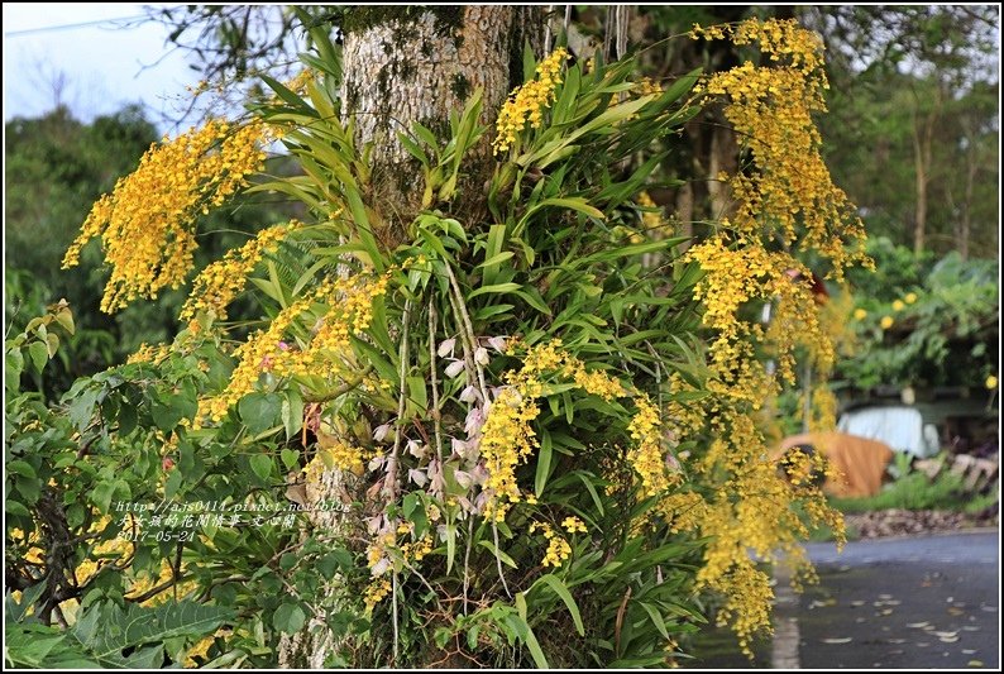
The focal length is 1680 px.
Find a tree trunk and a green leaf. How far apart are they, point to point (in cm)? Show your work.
Tree trunk: pixel (386, 106), depth ≈ 375.3 cm
Green leaf: pixel (140, 630), depth ≈ 344.5 cm
Offset in the image plane ≈ 121.5 cm
Depth offset = 375.3 − 344.5 = 30.8 cm
Total distance = √(offset in the image plane² + depth offset²) = √(121.5² + 30.8²) = 125.3 cm
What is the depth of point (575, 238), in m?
3.705
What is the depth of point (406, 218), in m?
3.709
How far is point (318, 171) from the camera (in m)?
3.709
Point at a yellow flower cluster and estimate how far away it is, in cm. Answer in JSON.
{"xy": [795, 319], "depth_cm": 398.7}
